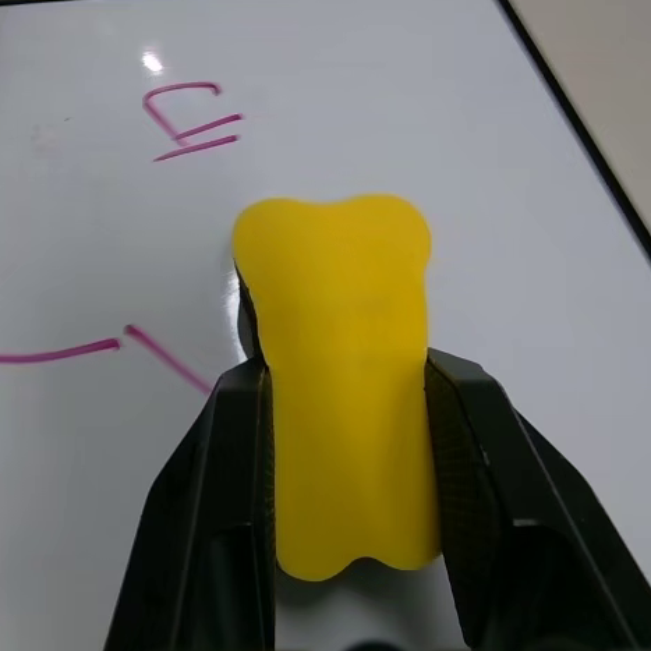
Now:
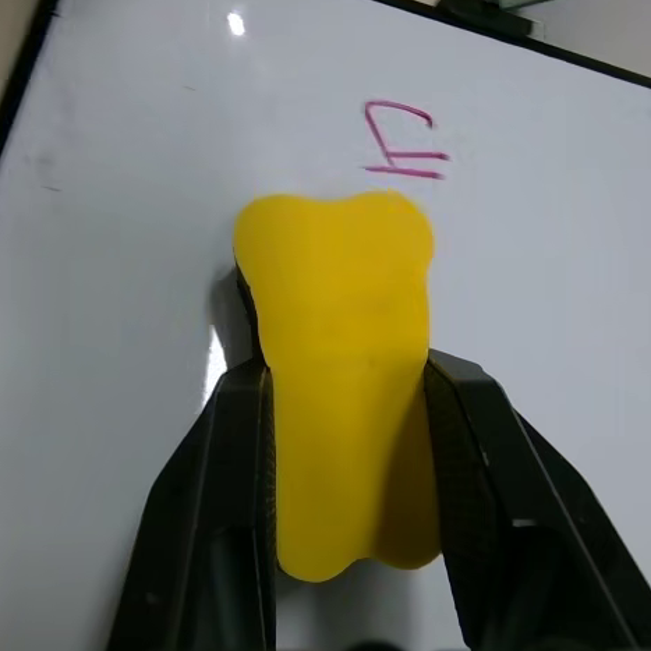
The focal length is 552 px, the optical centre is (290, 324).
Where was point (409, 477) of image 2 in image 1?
moved
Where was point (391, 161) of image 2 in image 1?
[186, 138]
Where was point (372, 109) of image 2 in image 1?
[156, 97]
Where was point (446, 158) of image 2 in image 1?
[243, 114]
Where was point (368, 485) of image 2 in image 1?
moved
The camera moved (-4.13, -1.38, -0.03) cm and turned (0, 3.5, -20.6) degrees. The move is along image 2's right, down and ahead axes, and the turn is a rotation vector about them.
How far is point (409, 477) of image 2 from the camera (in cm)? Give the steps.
Match in image 1: it moved, so can't triangulate
Estimated depth ≈ 9.1 cm
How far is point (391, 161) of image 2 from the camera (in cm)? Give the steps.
Match in image 1: (186, 138)
Lens distortion: small
Corrected for the turn = (186, 138) rotated by (0, -3.5, 20.6) degrees = (225, 105)
Shift in x = 225 − 391 = -166 px
Pixels from centre = 225 − 290 = -65 px
Depth = (focal length × move right − pixels from centre × move ahead) ÷ shift = (552 × (-4.13) − (-65) × (-0.03)) ÷ (-166) = (-2279.76 − 1.95) ÷ (-166) = -2281.71 ÷ (-166) = 13.7 cm
